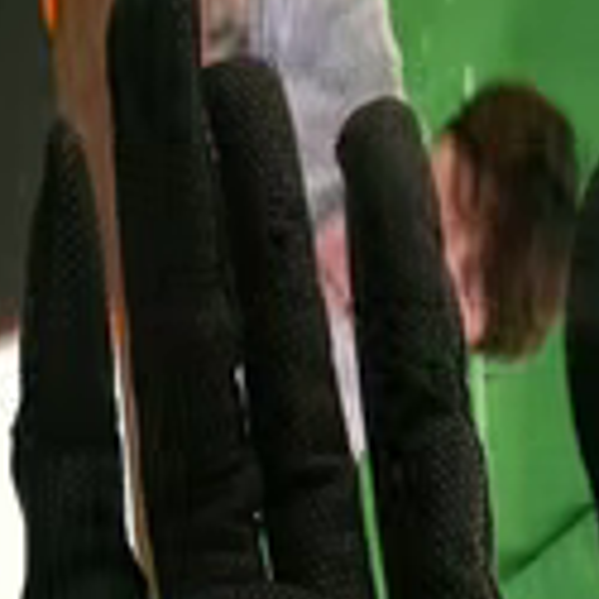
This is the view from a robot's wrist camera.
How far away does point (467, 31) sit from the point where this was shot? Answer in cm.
117.8 centimetres.

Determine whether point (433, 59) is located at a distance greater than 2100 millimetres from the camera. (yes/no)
No.

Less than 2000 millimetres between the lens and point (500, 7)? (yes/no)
Yes.

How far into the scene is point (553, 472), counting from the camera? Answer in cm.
132.1 centimetres.

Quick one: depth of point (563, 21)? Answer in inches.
47.4 inches.

